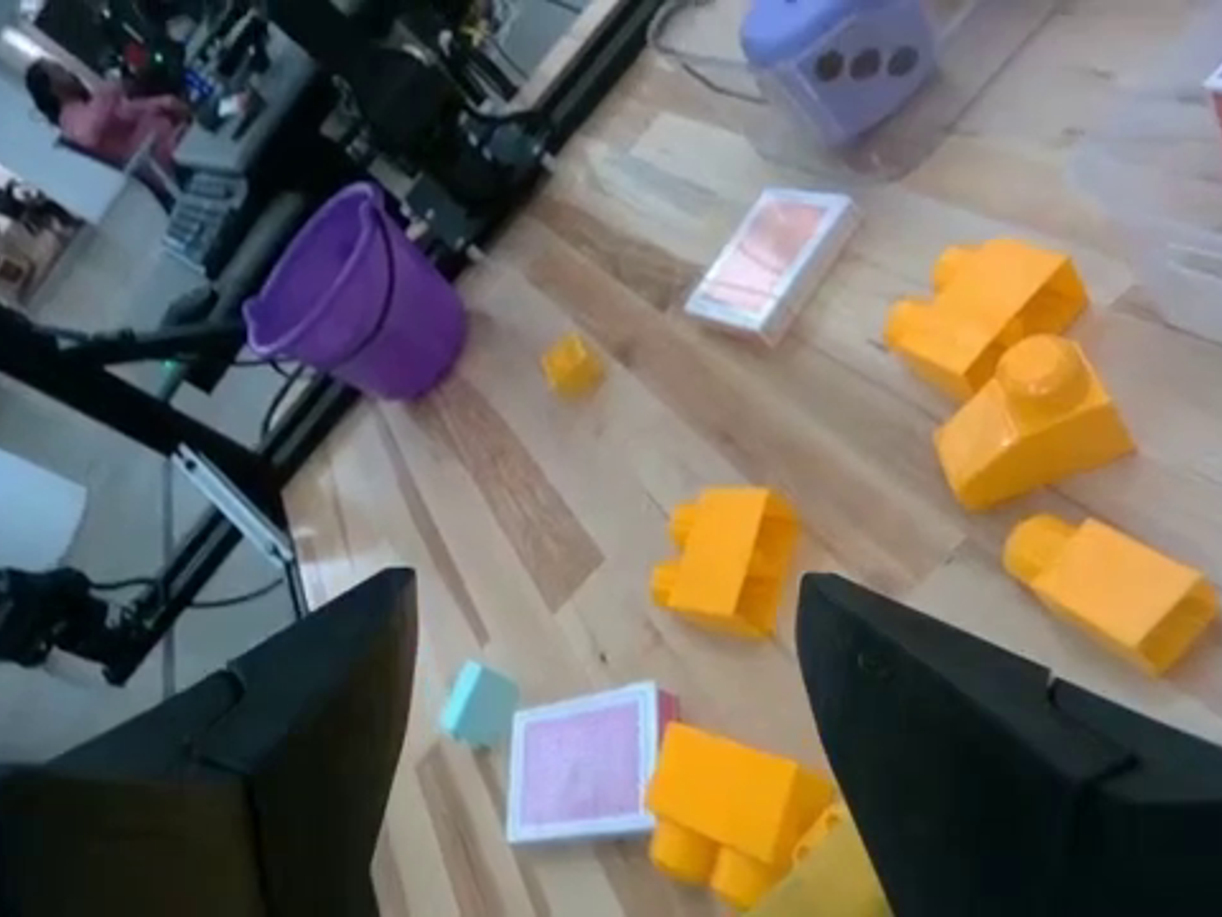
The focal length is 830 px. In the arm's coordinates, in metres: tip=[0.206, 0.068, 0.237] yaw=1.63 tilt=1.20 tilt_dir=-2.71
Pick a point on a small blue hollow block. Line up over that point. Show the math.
Small blue hollow block: pixel (477, 714)
Where the gripper would land: (1140, 910)
Gap right in the picture ≈ -0.270 m
Gap up in the picture ≈ 0.130 m
Picture right, in the arm's axes = (cos(yaw), sin(yaw)) = (cos(1.63), sin(1.63)) = (-0.059, 0.998)
Picture up, in the arm's axes = (-sin(yaw), cos(yaw)) = (-0.998, -0.059)
Move = gap right · picture right + gap up · picture up = -0.270 · (-0.059, 0.998) + 0.130 · (-0.998, -0.059) = (-0.114, -0.277) m
Target = tip + move = (0.206, 0.068) + (-0.114, -0.277) = (0.092, -0.209) m
Length of the move = √((-0.114)² + (-0.277)²) = 0.300 m
Lined up before moving (within 0.02 m)? 0.300 ≥ 0.02, so no
